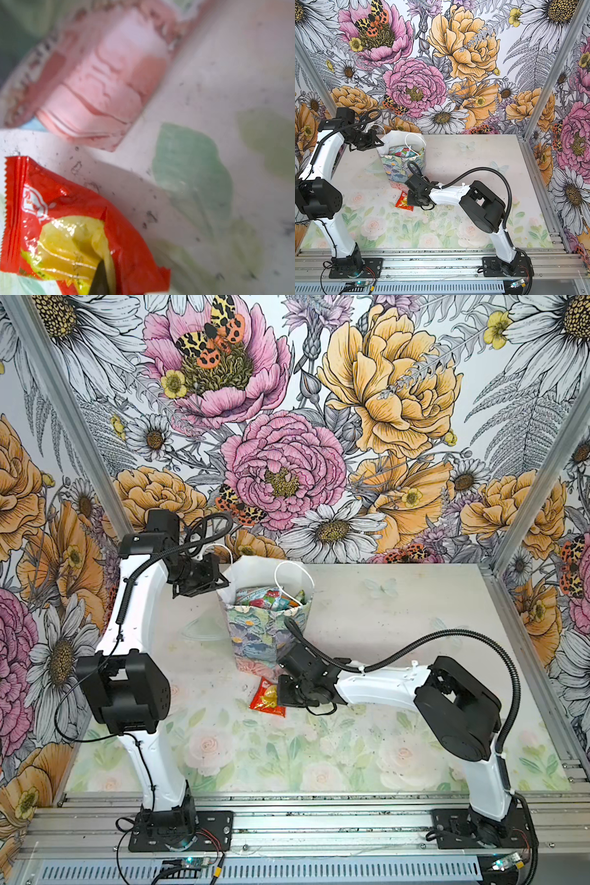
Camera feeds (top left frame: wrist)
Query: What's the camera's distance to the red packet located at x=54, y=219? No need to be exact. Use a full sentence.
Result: Relative to the camera, the red packet located at x=54, y=219 sits at a depth of 8 centimetres.
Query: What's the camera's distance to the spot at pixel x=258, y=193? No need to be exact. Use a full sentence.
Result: Relative to the camera, the spot at pixel x=258, y=193 sits at a depth of 8 centimetres.
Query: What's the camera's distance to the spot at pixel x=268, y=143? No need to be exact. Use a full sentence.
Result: Relative to the camera, the spot at pixel x=268, y=143 sits at a depth of 8 centimetres.
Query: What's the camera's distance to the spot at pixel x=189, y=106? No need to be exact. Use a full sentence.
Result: Relative to the camera, the spot at pixel x=189, y=106 sits at a depth of 9 centimetres.
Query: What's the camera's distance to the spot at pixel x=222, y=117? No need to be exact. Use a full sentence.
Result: Relative to the camera, the spot at pixel x=222, y=117 sits at a depth of 8 centimetres.
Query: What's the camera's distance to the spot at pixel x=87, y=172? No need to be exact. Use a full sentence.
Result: Relative to the camera, the spot at pixel x=87, y=172 sits at a depth of 10 centimetres.
